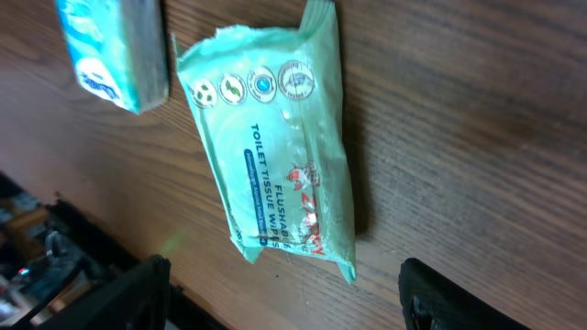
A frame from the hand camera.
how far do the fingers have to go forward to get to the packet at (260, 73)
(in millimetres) 43mm
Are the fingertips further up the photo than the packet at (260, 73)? no
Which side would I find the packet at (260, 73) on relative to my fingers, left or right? left
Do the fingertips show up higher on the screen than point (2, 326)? yes
